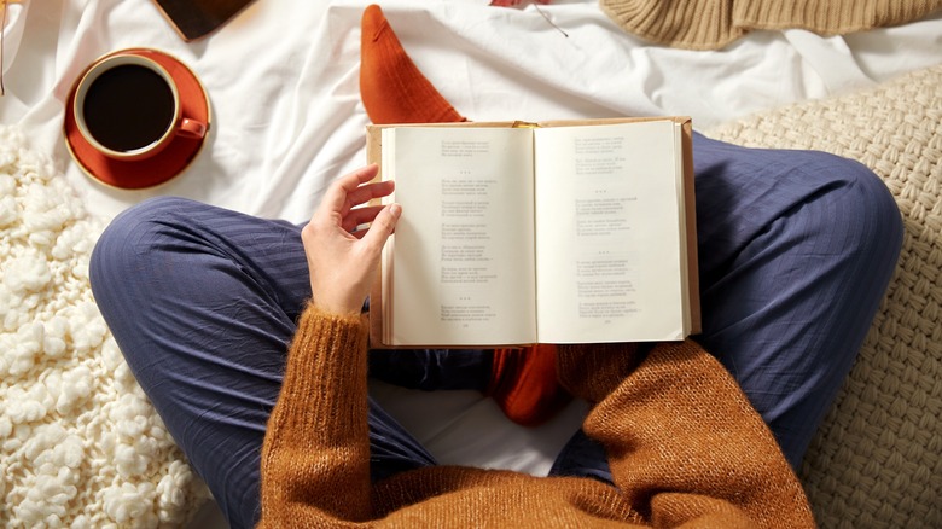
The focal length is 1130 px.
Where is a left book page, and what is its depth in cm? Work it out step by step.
Position in the image: (460, 238)
Edges: (460, 129), (460, 344)
Apparent size = 344 - 129 = 215 px
Physical size ≈ 17.4 cm
Depth = focal length × physical size / apparent size = 1130 × 17.4 / 215 = 91.5 cm
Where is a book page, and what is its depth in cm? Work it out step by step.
Position in the image: (610, 234)
Edges: (608, 126), (610, 341)
Apparent size = √((610 - 608)² + (341 - 126)²) = 215 px
Physical size ≈ 17.4 cm
Depth = focal length × physical size / apparent size = 1130 × 17.4 / 215 = 91.5 cm
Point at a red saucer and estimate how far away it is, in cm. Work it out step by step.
Position in the image: (156, 162)
Edges: (88, 175), (204, 91)
Apparent size = √((204 - 88)² + (175 - 91)²) = 143 px
Physical size ≈ 14.3 cm
Depth = focal length × physical size / apparent size = 1130 × 14.3 / 143 = 113.0 cm
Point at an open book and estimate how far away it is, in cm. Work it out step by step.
Position in the image: (536, 234)
Edges: (387, 244), (693, 225)
Apparent size = √((693 - 387)² + (244 - 225)²) = 307 px
Physical size ≈ 24.9 cm
Depth = focal length × physical size / apparent size = 1130 × 24.9 / 307 = 91.7 cm
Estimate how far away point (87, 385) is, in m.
1.013
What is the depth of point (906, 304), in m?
0.983
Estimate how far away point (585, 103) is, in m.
1.173
